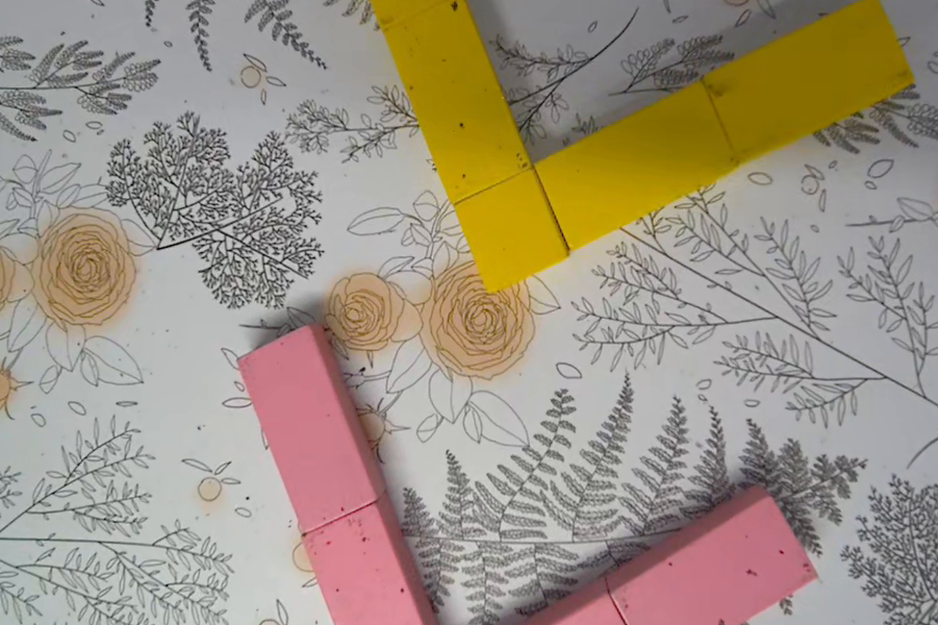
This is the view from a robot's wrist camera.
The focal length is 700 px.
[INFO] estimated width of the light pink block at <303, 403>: 1.2 inches.
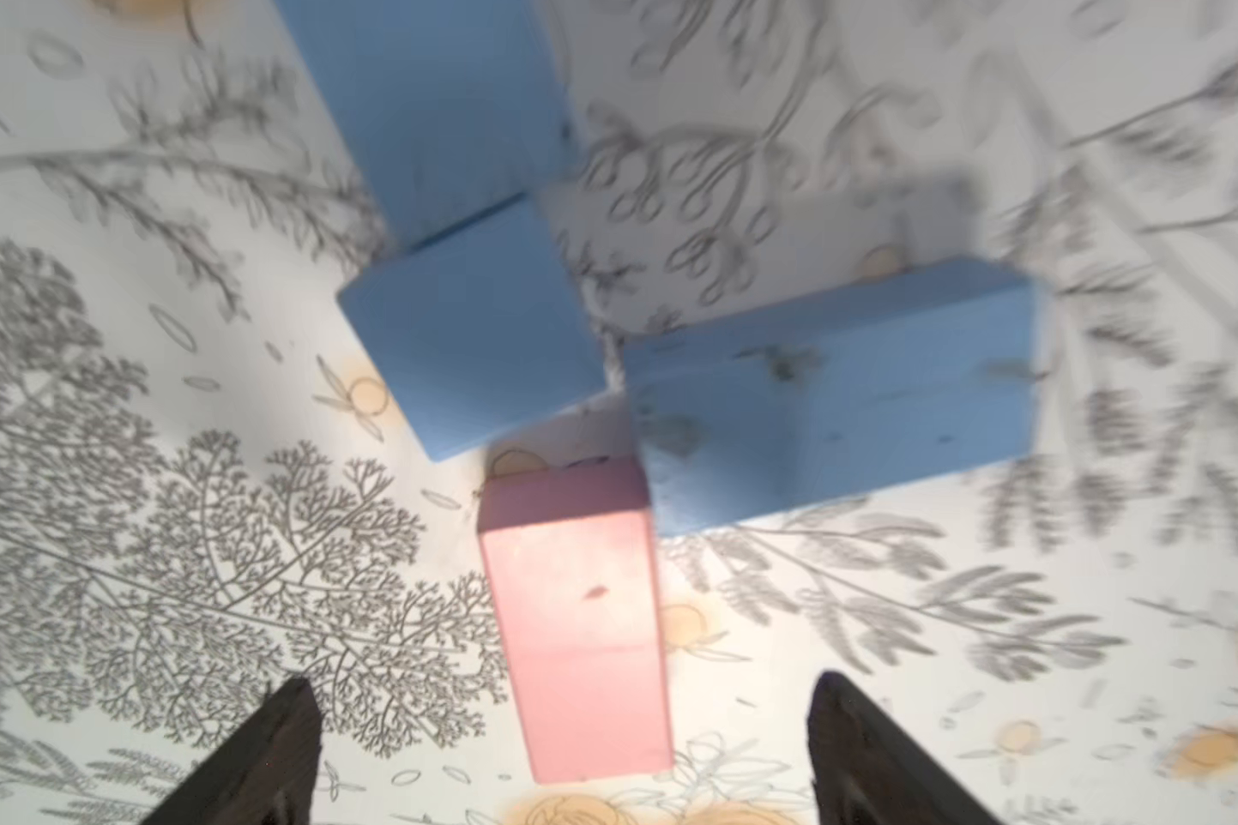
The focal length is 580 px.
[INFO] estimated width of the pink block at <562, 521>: 1.1 inches.
